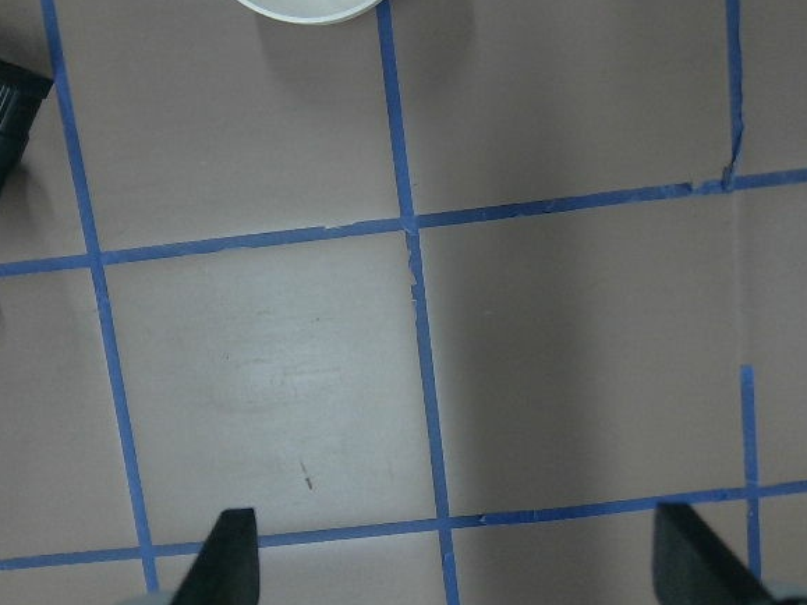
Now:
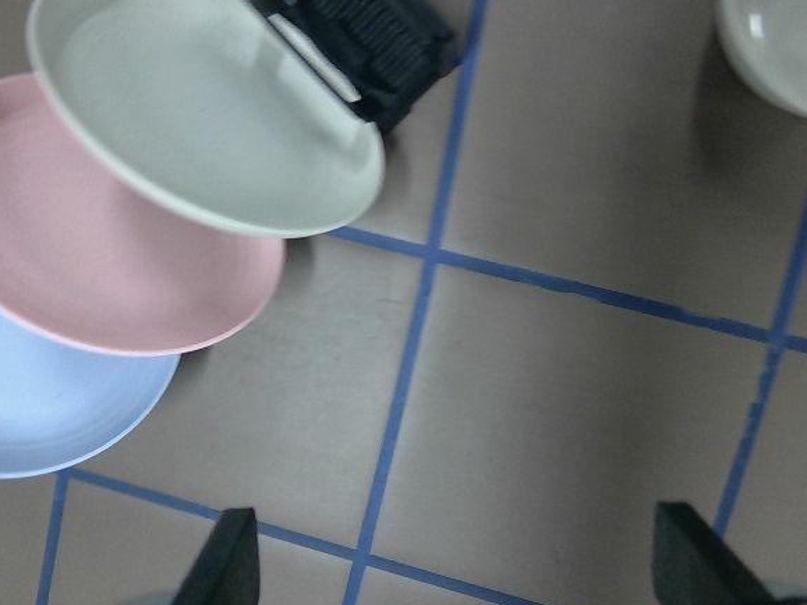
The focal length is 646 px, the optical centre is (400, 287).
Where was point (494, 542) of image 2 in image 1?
[253, 493]
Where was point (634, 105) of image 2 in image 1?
[209, 68]
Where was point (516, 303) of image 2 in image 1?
[183, 274]
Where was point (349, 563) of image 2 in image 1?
[139, 561]
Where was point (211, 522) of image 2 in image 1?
[4, 570]
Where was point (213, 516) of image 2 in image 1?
[5, 564]
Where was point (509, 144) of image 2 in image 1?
[119, 139]
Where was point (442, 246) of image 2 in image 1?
[100, 249]
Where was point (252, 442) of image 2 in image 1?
[11, 484]
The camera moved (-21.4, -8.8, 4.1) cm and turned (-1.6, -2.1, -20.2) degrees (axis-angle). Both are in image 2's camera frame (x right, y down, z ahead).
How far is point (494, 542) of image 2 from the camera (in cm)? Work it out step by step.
In image 1: (253, 493)
Lens distortion: small
Without the rotation = (253, 493) rotated by (1.6, 2.1, 20.2) degrees = (220, 414)
Parallax in x = 220 − 494 = -274 px
Pixels from centre = 220 − 400 = -180 px
Depth = (focal length × move right − pixels from centre × move ahead) ÷ parallax = (646 × (-21.4) − (-180) × 4.1) ÷ (-274) = (-13824.4 − (-738)) ÷ (-274) = -13086.4 ÷ (-274) = 47.8 cm
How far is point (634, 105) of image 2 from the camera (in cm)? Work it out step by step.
In image 1: (209, 68)
Lens distortion: small
Without the rotation = (209, 68) rotated by (1.6, 2.1, 20.2) degrees = (322, 1)
Parallax in x = 322 − 634 = -312 px
Pixels from centre = 322 − 400 = -78 px
Depth = (focal length × move right − pixels from centre × move ahead) ÷ parallax = (646 × (-21.4) − (-78) × 4.1) ÷ (-312) = (-13824.4 − (-319.8)) ÷ (-312) = -13504.6 ÷ (-312) = 43.3 cm
